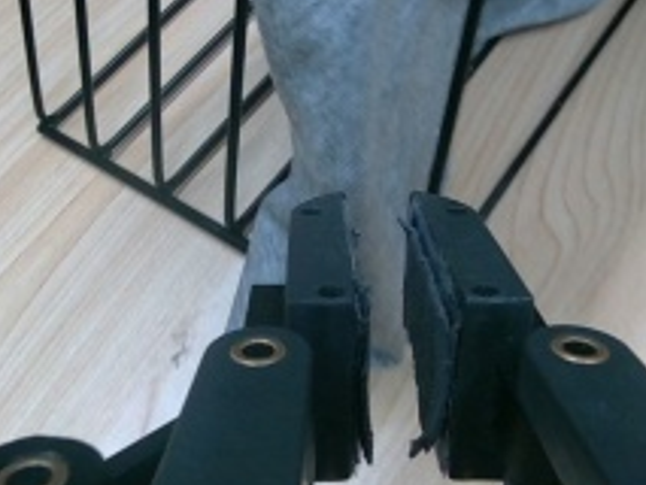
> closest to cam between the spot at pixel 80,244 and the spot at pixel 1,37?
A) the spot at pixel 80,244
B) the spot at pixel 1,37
A
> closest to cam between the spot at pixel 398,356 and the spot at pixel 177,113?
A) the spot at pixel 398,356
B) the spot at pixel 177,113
A
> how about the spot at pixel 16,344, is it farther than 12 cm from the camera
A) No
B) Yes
B
